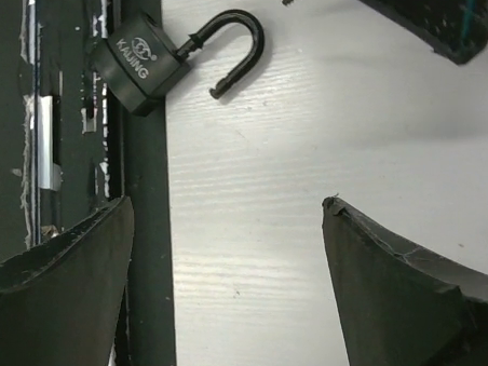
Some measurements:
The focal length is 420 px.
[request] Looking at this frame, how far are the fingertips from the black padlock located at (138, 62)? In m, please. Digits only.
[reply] 0.155
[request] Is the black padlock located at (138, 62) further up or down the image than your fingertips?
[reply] up
